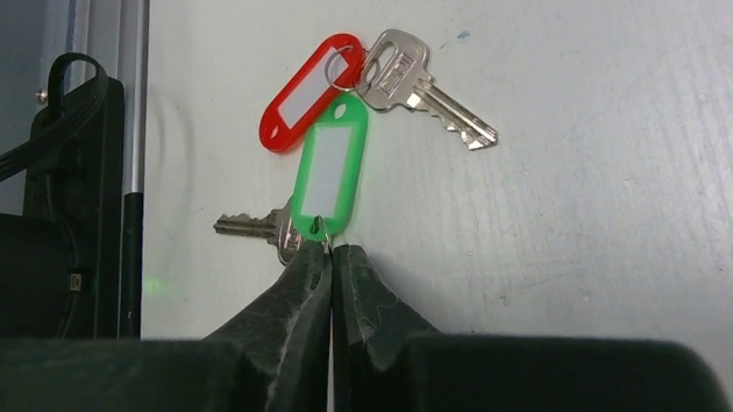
I'm curious how long the red-tagged key at <306, 97> is. Answer in centimeters. Just the number.
4.8
Between the red-tagged key at <306, 97> and the green tag at <326, 184>, how far is it in centimeters? Just the number.
3.3
At what distance from the camera does the green tag at <326, 184> appear in centimeters? Just the number.
15.9
